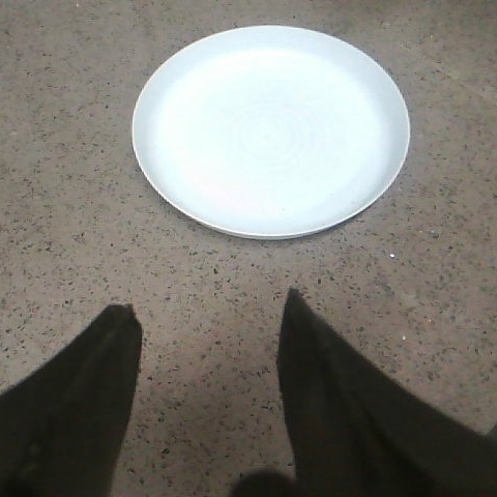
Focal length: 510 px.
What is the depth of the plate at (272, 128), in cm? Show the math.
True span: about 18.2 cm
Edge pixels: (133, 132), (409, 132)
Span in the image = 409 - 133 = 276 px
Depth = focal length * true span / span in the image = 510 * 18.2 / 276 = 33.6 cm
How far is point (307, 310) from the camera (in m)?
0.115
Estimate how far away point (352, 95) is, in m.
0.366
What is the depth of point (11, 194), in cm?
34.7
